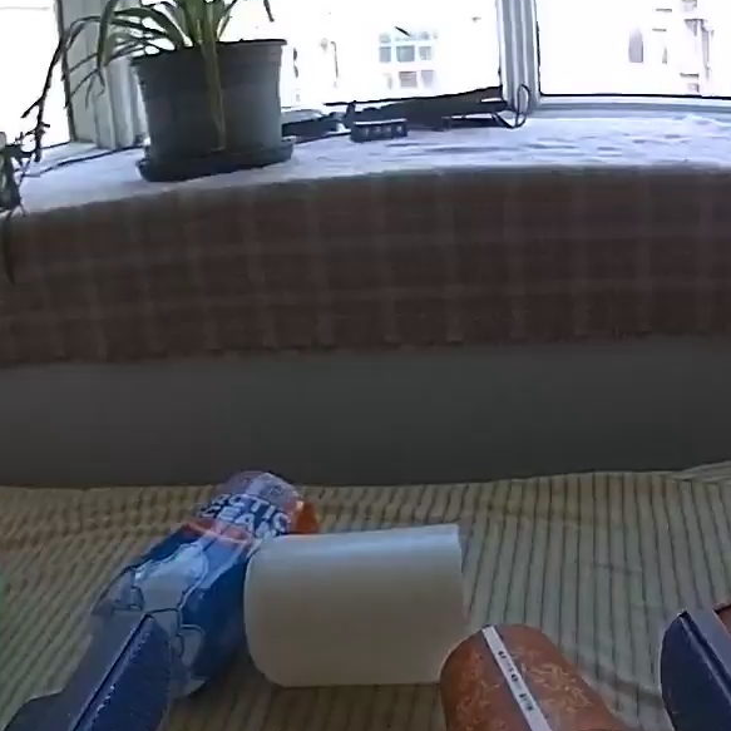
Q: An arrow in the image starts at the white cup and ends at the blue bottle at (193, 582). Ignoring vertical movement, which way does it point, left or right?
A: left
Q: If this photo were rotated 90 degrees clockwise, would the blue bottle at (193, 582) be above or below the white cup?
A: above
